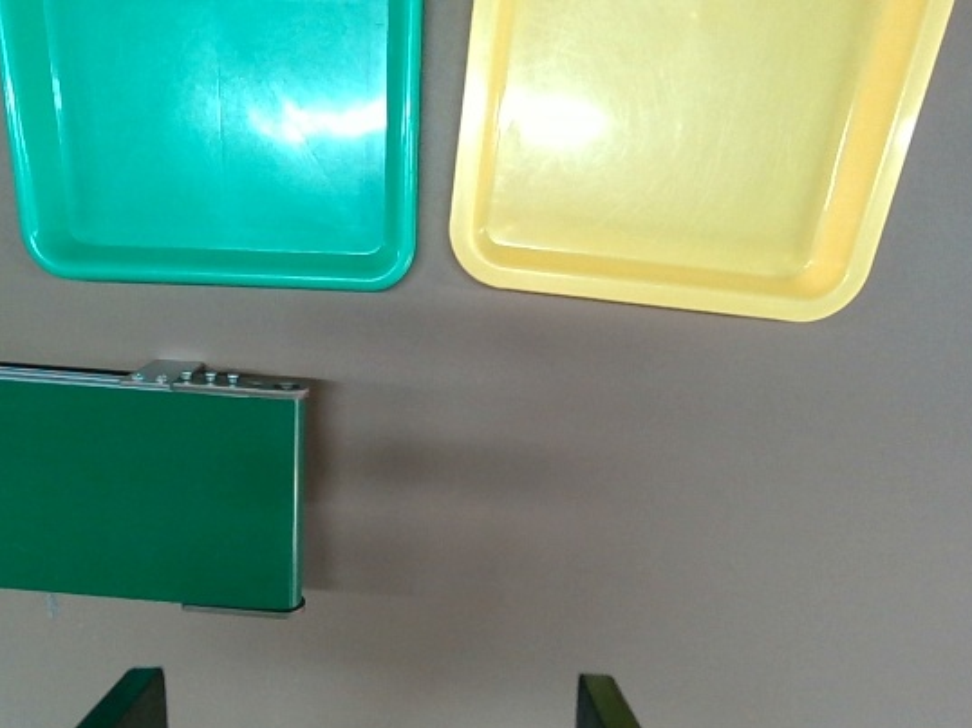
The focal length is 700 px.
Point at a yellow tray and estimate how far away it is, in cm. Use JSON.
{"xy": [689, 145], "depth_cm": 43.6}
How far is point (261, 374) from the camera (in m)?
0.493
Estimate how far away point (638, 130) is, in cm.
43.4
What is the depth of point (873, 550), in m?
0.521
